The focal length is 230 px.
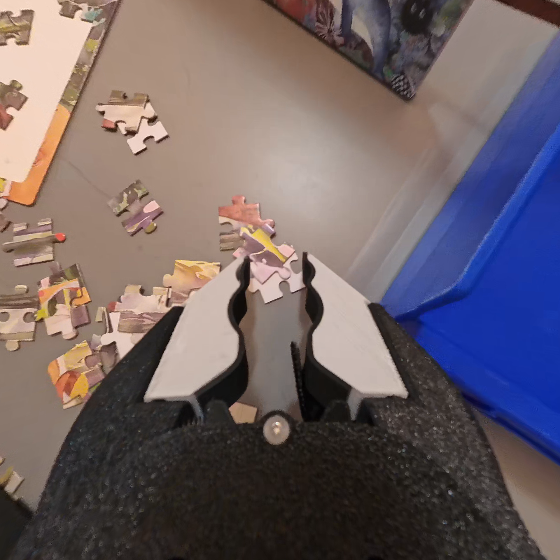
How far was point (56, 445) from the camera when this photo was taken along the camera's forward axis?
6.43 inches

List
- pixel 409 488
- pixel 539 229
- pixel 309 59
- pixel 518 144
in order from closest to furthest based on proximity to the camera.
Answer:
pixel 409 488 → pixel 518 144 → pixel 539 229 → pixel 309 59

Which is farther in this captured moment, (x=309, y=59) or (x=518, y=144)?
(x=309, y=59)

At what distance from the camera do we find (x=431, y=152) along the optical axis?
174 millimetres

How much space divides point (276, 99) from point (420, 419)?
0.223 meters

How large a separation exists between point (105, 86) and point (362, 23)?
20.7cm

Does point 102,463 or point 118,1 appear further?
point 118,1

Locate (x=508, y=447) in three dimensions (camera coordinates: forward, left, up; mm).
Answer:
(146, -142, -104)

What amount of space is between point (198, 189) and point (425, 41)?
178 mm

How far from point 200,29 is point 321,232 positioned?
203 mm

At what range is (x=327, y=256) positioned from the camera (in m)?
0.169

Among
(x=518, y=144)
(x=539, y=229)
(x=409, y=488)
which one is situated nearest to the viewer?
(x=409, y=488)

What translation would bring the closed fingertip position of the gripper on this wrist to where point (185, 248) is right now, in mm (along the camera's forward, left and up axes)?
(25, 70, 9)

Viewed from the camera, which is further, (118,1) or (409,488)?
(118,1)

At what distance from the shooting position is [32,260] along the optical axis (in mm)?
181

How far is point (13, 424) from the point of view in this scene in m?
0.167

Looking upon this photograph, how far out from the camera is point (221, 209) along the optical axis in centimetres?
17.8

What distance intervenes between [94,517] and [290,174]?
0.617ft

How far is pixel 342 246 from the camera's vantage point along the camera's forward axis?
169 millimetres

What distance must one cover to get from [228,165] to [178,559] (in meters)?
0.199

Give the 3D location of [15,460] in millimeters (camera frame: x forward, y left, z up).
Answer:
(163, 184, -125)

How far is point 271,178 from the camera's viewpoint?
0.589 ft

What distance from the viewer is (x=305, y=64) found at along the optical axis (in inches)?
7.45

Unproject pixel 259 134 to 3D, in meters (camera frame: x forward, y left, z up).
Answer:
(0.184, 0.016, 0.114)

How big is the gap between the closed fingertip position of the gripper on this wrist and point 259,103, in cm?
13.2

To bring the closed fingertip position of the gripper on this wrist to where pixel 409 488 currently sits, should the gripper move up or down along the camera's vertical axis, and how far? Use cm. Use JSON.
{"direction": "down", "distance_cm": 5.4}

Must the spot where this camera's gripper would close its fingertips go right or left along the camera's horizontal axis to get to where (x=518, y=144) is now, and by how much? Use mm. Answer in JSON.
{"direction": "right", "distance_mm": 109}
